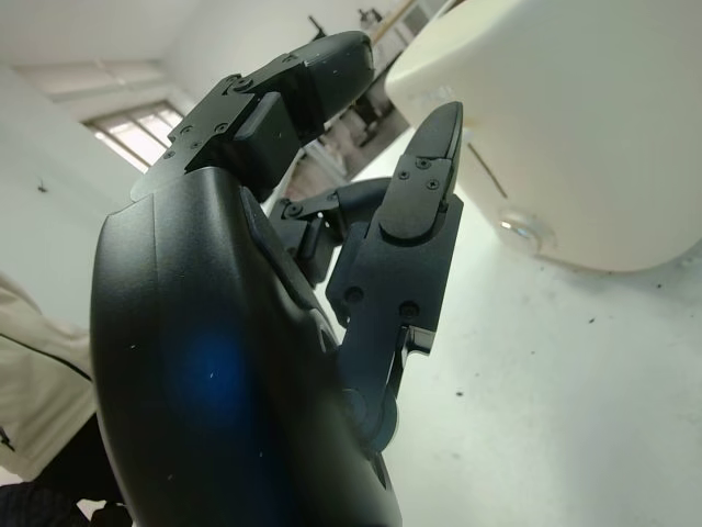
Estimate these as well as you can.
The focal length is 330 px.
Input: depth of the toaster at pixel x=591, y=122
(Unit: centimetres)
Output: ~13 cm
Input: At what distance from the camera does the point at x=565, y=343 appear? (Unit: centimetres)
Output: ~18 cm
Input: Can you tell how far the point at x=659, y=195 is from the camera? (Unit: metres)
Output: ~0.14 m
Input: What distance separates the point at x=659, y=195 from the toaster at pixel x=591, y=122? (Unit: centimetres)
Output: ~5 cm
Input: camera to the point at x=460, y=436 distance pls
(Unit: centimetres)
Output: ~19 cm
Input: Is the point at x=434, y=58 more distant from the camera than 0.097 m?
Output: Yes
